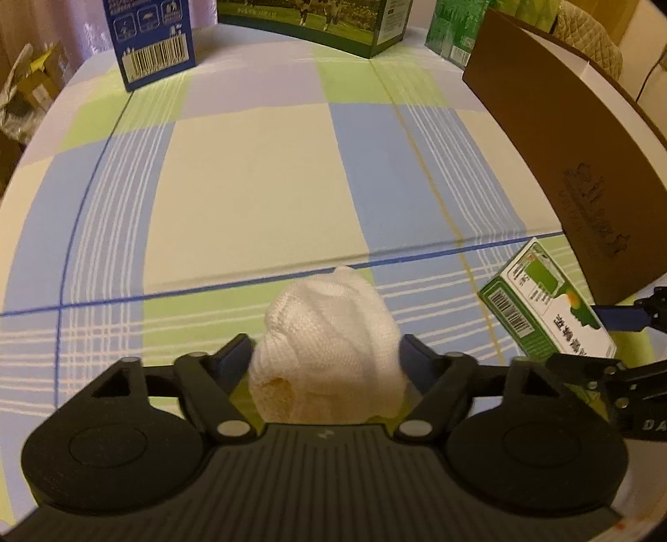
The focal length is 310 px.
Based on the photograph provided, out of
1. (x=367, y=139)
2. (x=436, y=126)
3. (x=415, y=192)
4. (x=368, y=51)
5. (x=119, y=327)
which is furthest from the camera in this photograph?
(x=368, y=51)

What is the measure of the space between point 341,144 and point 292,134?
0.137 feet

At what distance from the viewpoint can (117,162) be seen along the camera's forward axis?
0.216 m

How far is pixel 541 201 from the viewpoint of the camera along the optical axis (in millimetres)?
247

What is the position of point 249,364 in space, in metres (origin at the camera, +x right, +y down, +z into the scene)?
(-0.032, 0.042, 0.124)

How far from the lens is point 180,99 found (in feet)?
0.855

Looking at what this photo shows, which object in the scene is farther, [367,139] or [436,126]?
[436,126]

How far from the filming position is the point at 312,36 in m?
0.337

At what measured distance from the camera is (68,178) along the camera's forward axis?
203 millimetres

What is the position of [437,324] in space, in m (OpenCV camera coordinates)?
(0.068, 0.037, 0.180)

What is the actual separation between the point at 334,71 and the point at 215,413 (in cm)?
35.1

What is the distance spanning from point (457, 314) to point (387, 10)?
355mm

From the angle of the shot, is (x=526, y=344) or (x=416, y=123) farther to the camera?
(x=416, y=123)

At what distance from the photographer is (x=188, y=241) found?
0.622 feet

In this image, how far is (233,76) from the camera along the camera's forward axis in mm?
286

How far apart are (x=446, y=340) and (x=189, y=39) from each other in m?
0.389

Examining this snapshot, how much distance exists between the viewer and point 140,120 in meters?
0.242

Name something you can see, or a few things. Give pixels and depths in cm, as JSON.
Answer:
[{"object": "checked counter", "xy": [250, 175], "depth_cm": 22.0}, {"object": "white cloth", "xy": [329, 346], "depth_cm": 11.5}]
